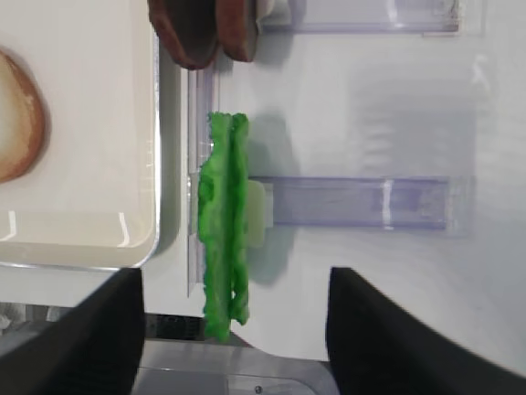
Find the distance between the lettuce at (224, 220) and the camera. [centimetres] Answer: 19.6 centimetres
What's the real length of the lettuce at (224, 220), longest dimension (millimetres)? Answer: 108 millimetres
